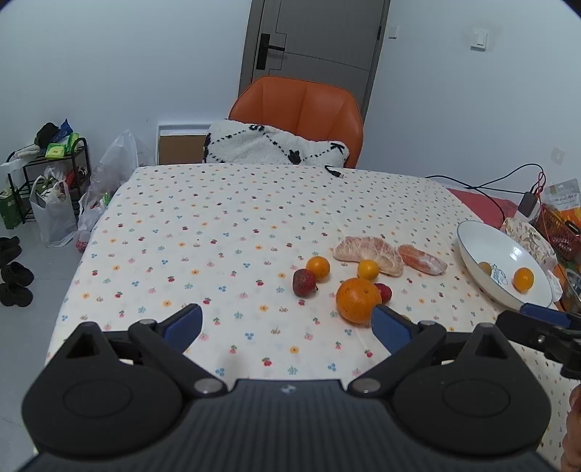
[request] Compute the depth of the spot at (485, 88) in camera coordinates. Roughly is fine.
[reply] 781 millimetres
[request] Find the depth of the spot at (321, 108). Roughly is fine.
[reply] 884 millimetres
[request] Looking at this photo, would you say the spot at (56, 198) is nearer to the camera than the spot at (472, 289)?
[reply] no
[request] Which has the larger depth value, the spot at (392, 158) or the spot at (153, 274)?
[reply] the spot at (392, 158)
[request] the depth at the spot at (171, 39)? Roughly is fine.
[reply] 1110 millimetres
